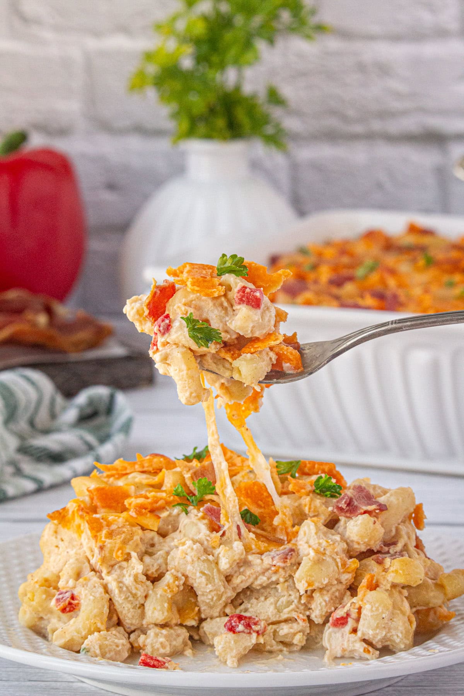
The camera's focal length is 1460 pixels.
Input: Next: overall length of the fresh parsley leaf at (196,499). Answer in centimeters.
Output: About 1.9 centimeters
Input: Looking at this picture, how long is the cooked bacon strip at (357,503)? Answer in centimeters.
Output: About 2.1 centimeters
Input: I'm curious how long the chopped red pepper at (159,299) is. Answer in centimeters.
Output: About 1.8 centimeters
Input: Along the viewing direction, how far away is the chopped red pepper at (159,299)? Answer in centimeters.
Output: About 59.8 centimeters
Input: From the image, estimate how long the melted cheese strand at (222,474) really is. Answer in centimeters.
Output: About 6.4 centimeters
Input: How wide is the cooked bacon strip at (357,503), for grasping purposes? Answer in centimeters.
Output: About 1.2 centimeters
Input: Find the real distance, not the image one, between the fresh parsley leaf at (196,499) and the melted cheese strand at (222,474). Answer in centimeters.
Output: About 1.7 centimeters
